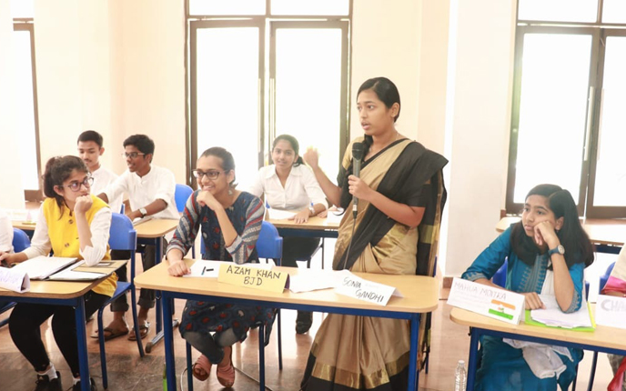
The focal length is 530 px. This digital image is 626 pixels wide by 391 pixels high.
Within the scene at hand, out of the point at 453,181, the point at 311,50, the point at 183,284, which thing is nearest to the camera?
the point at 183,284

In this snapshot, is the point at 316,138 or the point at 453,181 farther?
the point at 316,138

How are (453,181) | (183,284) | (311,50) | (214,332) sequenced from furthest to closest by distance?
1. (311,50)
2. (453,181)
3. (214,332)
4. (183,284)

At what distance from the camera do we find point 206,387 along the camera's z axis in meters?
2.57

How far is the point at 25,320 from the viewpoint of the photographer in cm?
230

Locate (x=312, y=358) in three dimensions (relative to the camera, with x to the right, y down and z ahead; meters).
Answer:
(0.00, 0.69, 2.23)

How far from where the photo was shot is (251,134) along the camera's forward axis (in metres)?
6.28

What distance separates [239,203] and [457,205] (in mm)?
2152

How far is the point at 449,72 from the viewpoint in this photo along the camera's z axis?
4151 mm

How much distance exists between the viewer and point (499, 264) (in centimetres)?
217

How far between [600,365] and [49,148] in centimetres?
528

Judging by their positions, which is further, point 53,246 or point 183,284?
point 53,246

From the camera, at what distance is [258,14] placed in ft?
19.7

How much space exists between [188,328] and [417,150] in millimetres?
1245

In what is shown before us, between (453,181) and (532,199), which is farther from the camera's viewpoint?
(453,181)

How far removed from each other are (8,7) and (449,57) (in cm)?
361

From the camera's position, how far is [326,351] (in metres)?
2.13

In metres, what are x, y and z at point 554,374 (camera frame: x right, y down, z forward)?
(0.89, 0.66, 1.95)

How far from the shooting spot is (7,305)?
2.56m

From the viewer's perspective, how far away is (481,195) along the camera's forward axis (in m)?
4.03

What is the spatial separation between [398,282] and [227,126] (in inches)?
182

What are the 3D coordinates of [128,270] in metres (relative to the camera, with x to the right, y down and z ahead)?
(-1.47, 0.60, 4.25)

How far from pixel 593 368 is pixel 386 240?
4.01 ft
